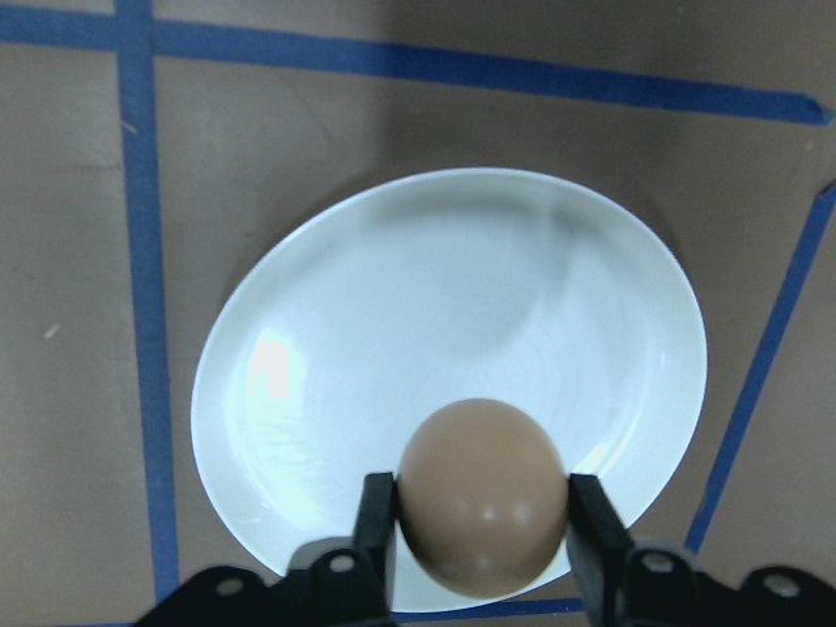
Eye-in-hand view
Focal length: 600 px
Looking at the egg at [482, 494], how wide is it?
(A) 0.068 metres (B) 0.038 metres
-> (B)
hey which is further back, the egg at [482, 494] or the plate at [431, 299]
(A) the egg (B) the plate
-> (B)
